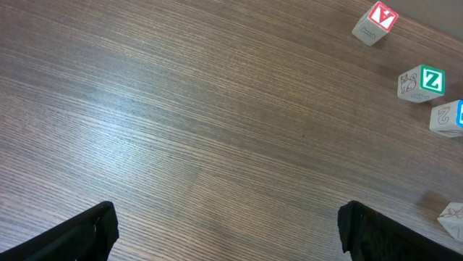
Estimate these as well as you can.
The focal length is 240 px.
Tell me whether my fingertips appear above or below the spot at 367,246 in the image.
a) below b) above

b

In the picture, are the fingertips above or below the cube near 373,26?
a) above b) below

b

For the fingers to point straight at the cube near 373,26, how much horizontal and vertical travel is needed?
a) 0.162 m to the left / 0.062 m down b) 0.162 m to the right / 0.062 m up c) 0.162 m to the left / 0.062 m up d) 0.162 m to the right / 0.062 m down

b

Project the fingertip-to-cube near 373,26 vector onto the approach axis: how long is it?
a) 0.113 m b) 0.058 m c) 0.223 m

c

